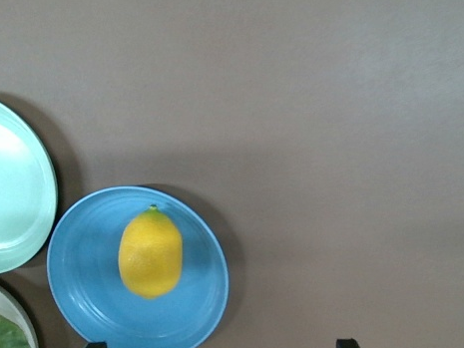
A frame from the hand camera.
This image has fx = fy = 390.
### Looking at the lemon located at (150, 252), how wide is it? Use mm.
About 59 mm, judging by the image.

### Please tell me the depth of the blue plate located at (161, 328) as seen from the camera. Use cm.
The camera is 42.8 cm from the blue plate located at (161, 328).

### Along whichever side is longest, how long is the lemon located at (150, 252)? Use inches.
That's around 3.5 in.

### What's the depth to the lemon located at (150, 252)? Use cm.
35.5 cm from the camera.

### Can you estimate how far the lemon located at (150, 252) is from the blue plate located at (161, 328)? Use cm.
~11.9 cm

